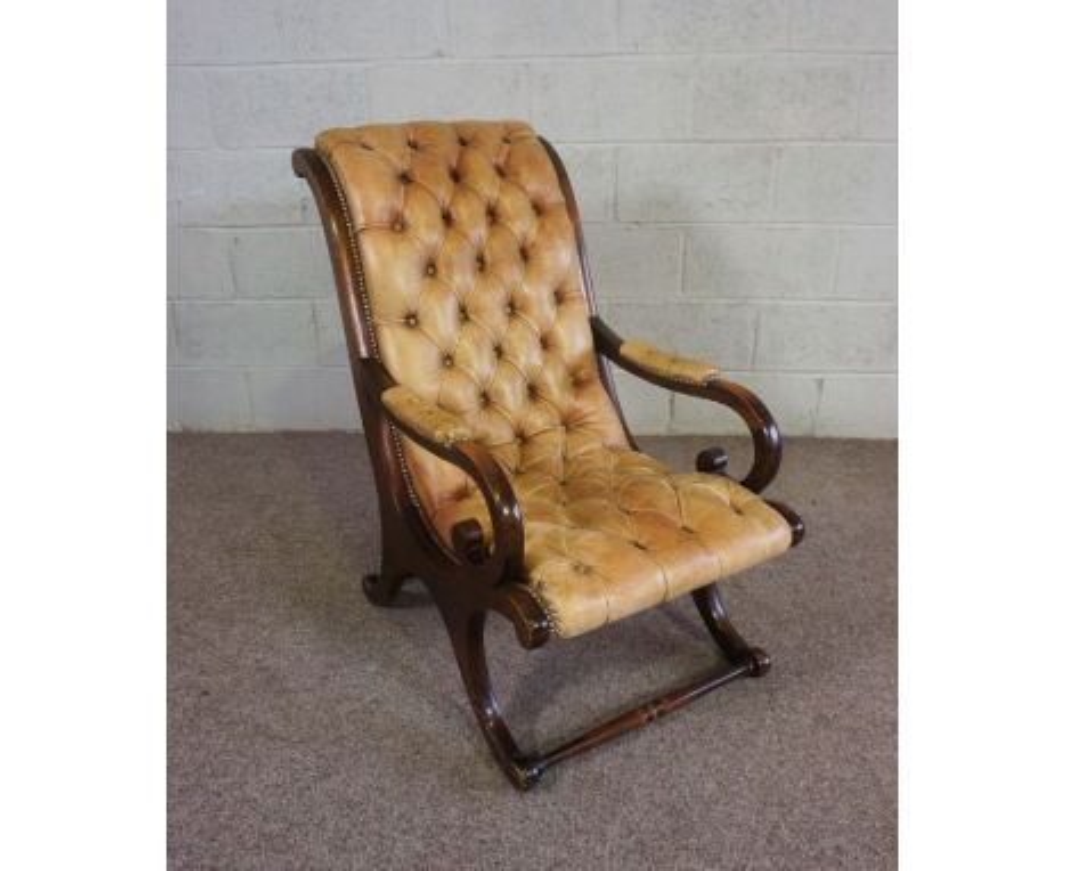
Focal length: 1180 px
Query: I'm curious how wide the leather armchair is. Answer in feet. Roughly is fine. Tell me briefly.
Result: The leather armchair measures 2 ft across.
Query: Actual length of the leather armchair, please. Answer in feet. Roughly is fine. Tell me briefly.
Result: The estimated length of the leather armchair is 4 ft.
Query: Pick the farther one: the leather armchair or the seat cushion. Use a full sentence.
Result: Out of the leather armchair and the seat cushion, the one further from the camera is the leather armchair.
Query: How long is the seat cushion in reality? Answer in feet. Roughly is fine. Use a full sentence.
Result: The maximum extent of the seat cushion is roughly 2 ft.
